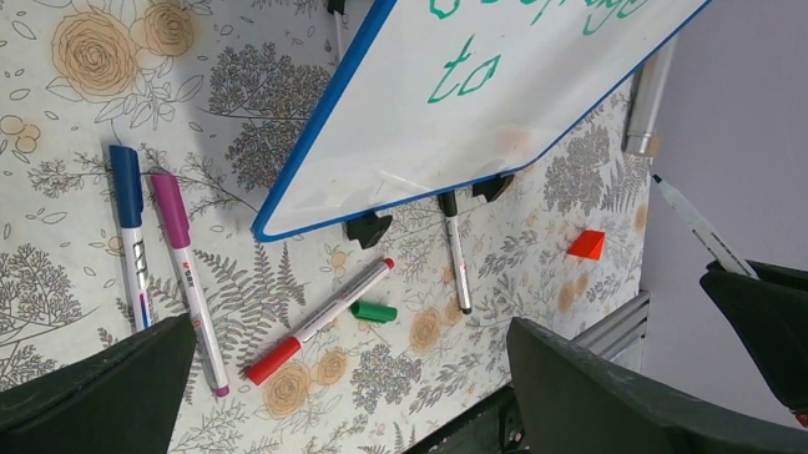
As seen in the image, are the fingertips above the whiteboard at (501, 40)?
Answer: No
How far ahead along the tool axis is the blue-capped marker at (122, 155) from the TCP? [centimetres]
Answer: Roughly 12.8 centimetres
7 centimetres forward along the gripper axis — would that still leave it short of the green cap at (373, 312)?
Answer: Yes
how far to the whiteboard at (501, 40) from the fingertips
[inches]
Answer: Roughly 7.0 inches
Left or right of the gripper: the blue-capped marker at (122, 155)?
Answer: Left
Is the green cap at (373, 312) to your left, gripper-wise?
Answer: No
